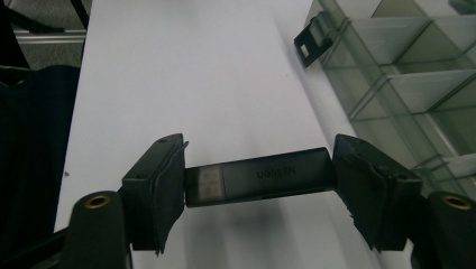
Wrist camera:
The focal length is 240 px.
How long is the dark grey UGREEN USB stick located at (296,173), measured along its longest visible side?
52mm
I'm about to grab the dark grey UGREEN USB stick located at (296,173). How wide is it?
14mm
How far does the dark grey UGREEN USB stick located at (296,173) lie from the point of view of this shot?
85mm
